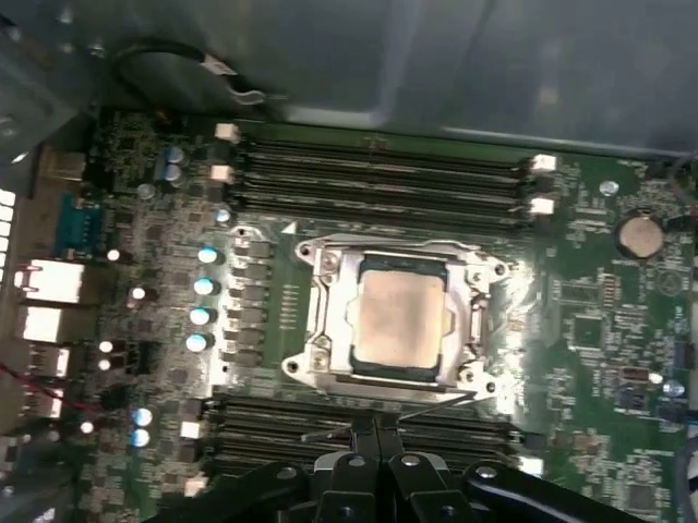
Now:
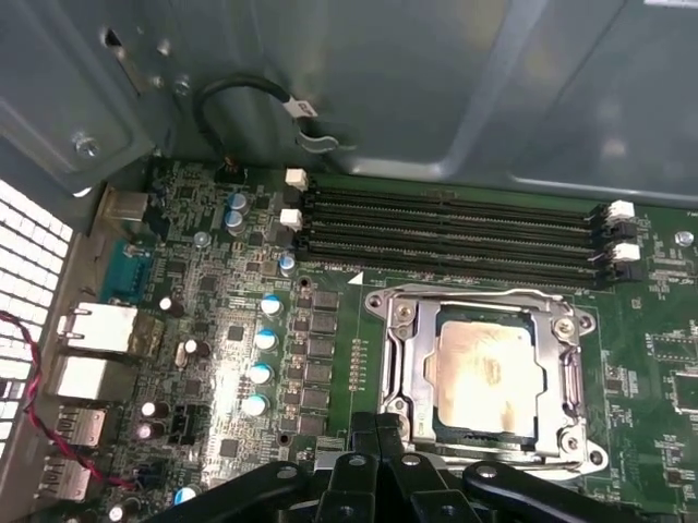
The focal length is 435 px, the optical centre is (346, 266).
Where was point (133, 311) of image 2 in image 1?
[80, 267]
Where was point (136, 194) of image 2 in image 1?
[73, 154]
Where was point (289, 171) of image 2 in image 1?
[219, 126]
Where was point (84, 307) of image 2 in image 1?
[36, 264]
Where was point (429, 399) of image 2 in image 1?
[348, 338]
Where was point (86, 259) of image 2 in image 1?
[33, 219]
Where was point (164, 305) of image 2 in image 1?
[112, 257]
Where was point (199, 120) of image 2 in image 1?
[120, 82]
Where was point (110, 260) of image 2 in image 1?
[60, 215]
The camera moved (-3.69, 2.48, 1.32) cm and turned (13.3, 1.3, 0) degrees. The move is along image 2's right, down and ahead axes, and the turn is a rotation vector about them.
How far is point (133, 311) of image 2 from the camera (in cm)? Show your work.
Match in image 1: (80, 267)
Lens distortion: small
Without the rotation = (80, 267) rotated by (-13.3, -1.3, 0) degrees = (58, 371)
Shift in x = 58 - 133 = -75 px
Pixels from centre = 58 - 346 = -288 px
Depth = (focal length * move right - pixels from centre * move ahead) / shift = (435 * (-3.69) - (-288) * 1.32) / (-75) = (-1605.15 - (-380.16)) / (-75) = -1224.99 / (-75) = 16.3 cm
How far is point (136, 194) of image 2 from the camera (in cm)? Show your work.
Match in image 1: (73, 154)
Lens distortion: small
Without the rotation = (73, 154) rotated by (-13.3, -1.3, 0) degrees = (68, 257)
Shift in x = 68 - 136 = -68 px
Pixels from centre = 68 - 346 = -278 px
Depth = (focal length * move right - pixels from centre * move ahead) / shift = (435 * (-3.69) - (-278) * 1.32) / (-68) = (-1605.15 - (-366.96)) / (-68) = -1238.19 / (-68) = 18.2 cm
